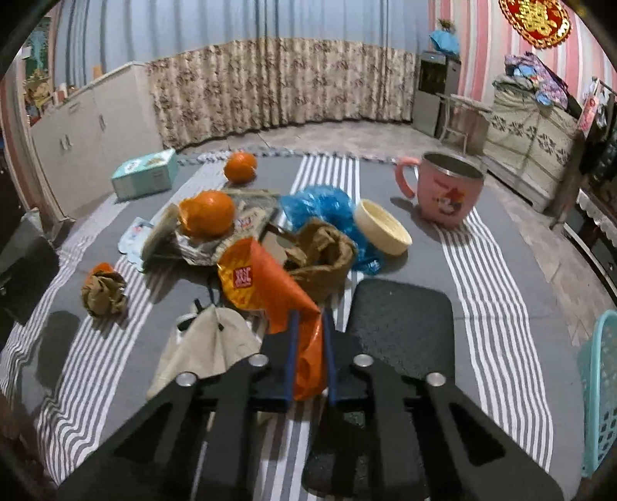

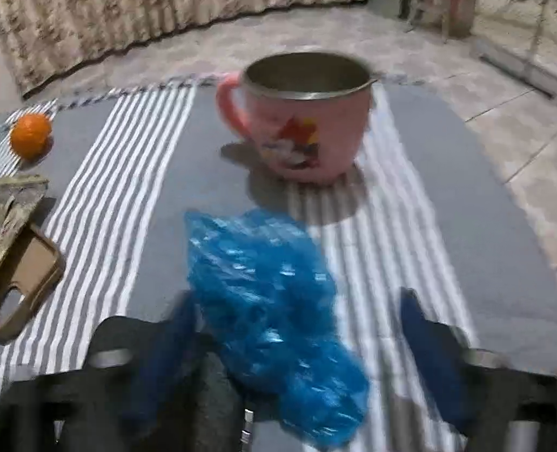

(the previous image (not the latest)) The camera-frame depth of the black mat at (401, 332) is 14 cm.
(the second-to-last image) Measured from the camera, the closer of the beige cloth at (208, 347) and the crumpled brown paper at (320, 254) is the beige cloth.
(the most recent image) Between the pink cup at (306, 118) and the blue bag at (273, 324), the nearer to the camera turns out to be the blue bag.
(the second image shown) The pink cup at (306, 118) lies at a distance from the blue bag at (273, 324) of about 11 cm.
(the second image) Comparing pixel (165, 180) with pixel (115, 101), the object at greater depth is pixel (115, 101).
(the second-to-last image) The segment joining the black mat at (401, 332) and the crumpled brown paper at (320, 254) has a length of 8 cm.
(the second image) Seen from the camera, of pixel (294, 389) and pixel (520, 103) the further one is pixel (520, 103).
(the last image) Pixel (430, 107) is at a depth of 28 cm.
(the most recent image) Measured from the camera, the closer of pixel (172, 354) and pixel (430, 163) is pixel (172, 354).
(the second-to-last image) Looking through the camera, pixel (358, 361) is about 8 cm away.
